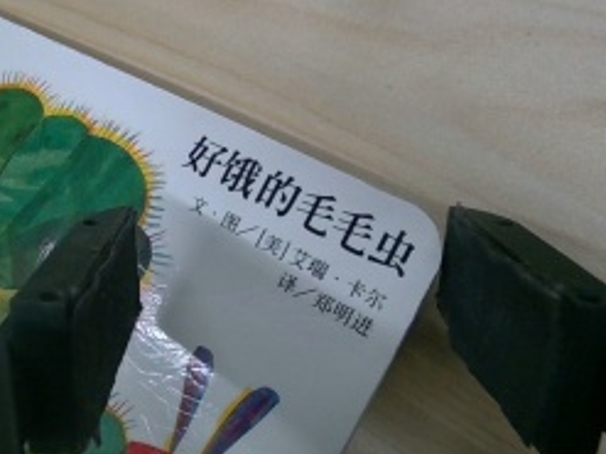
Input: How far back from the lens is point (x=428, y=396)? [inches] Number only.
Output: 4.7
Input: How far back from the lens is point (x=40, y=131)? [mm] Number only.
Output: 138
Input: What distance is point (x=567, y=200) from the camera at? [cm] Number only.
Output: 12.0
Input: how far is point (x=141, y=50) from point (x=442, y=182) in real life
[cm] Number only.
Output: 8.9
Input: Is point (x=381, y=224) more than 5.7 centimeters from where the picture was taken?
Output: Yes.
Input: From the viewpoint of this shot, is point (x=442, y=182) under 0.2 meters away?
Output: Yes.
